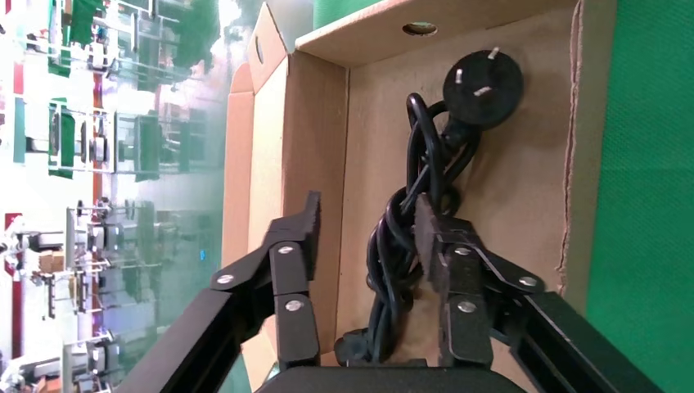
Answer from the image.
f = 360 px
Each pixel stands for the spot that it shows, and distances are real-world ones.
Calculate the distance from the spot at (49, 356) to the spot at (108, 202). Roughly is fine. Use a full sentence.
The estimated distance from the spot at (108, 202) to the spot at (49, 356) is 2.1 metres.
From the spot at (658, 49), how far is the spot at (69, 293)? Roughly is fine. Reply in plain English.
Straight-line distance, the spot at (658, 49) to the spot at (69, 293): 6.1 metres.
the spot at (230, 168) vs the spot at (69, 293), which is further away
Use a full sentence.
Of the spot at (230, 168) and the spot at (69, 293), the one farther from the camera is the spot at (69, 293).
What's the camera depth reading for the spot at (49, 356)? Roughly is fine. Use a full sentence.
The distance from the camera to the spot at (49, 356) is 4.6 metres.
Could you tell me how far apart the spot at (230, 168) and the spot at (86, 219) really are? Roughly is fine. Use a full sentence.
A string stretched from the spot at (230, 168) to the spot at (86, 219) would measure 5.7 metres.
